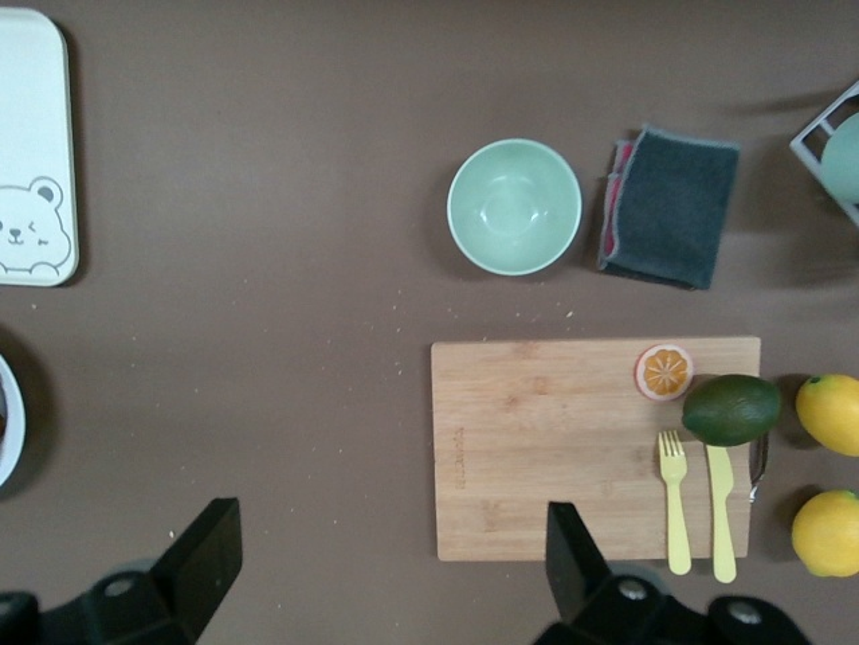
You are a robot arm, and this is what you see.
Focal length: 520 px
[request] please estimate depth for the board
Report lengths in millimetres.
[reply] 533 mm
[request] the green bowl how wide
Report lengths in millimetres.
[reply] 121 mm
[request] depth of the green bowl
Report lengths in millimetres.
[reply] 501 mm
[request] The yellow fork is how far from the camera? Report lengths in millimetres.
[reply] 533 mm
